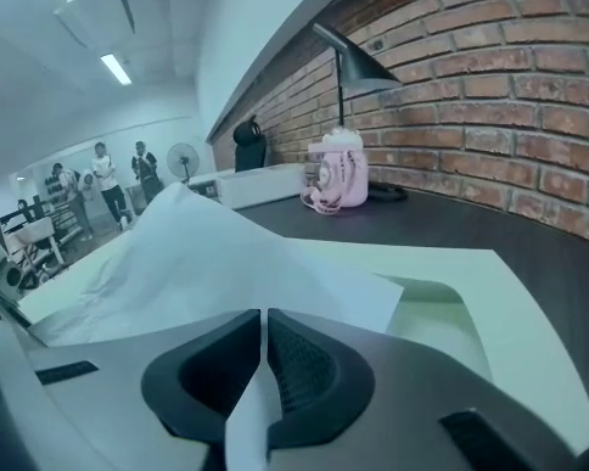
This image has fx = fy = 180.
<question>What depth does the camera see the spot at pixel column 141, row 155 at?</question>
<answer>8.4 ft</answer>
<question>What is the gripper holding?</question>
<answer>Nothing clearly visible.</answer>
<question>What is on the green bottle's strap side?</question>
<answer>There's no green bottle; the container is pink.</answer>
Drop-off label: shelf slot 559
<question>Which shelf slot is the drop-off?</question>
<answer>Slot 559</answer>
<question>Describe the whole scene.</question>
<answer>A gripper faces a dark tabletop with a white cloth or sheet draped over a pale tray-like object. A pink container and a dark lamp stand near a brick wall. Several people and a fan are in the background of the room.</answer>
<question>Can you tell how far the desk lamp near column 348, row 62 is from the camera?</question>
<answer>1.1 ft</answer>
